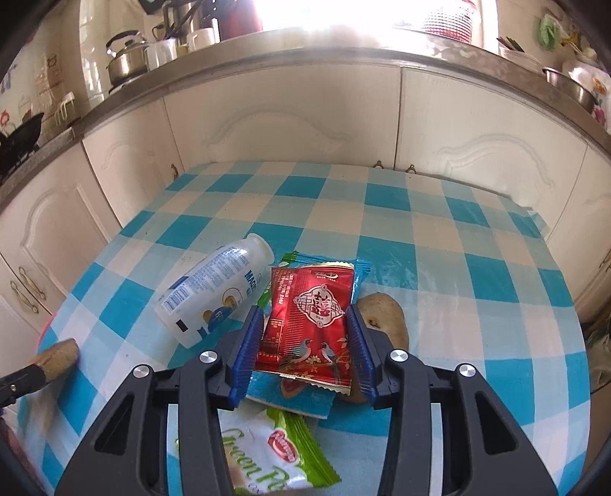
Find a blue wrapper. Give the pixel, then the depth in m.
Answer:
(298, 397), 0.107 m

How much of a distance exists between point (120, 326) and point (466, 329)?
28.9cm

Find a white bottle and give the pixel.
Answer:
[214, 294]

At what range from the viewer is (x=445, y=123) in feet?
0.84

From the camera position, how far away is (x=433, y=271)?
0.18 metres

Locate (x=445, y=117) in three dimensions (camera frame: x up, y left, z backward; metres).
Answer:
(0.192, -0.195, -0.249)

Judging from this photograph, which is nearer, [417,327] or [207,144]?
[417,327]

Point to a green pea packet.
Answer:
(267, 458)

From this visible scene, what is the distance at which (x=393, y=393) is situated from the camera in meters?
0.06

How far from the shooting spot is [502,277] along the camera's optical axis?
17.0cm

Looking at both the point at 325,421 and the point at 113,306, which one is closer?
the point at 325,421

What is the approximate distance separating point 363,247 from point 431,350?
109mm

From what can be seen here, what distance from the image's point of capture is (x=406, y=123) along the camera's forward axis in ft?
0.91

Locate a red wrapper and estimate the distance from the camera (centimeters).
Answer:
[309,321], 12.3 centimeters

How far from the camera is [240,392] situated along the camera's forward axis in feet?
0.23

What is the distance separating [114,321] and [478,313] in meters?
0.32

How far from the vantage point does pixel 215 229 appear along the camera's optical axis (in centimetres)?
24.4

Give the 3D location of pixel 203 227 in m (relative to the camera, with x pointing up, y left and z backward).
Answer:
(0.028, 0.117, -0.246)

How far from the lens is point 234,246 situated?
0.16m

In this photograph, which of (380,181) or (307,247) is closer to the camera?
(307,247)

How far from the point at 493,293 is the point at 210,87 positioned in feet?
1.51
